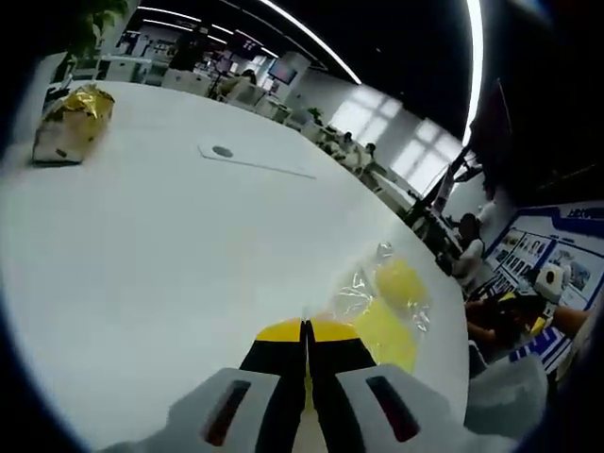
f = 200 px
In this image, which is closer: the spot at 306,203 or the spot at 213,126? Answer: spot at 306,203
In this image, which is closer: the spot at 166,84 or the spot at 211,81? Answer: spot at 166,84
In this image, which is closer: the spot at 214,320 or the spot at 266,223? Answer: spot at 214,320
What's the depth to the spot at 372,159? Use inches. Number only. Answer: 155.9
Judging from the image, how far is the spot at 306,203 from the spot at 214,320? Use inches. Number only. Answer: 10.2
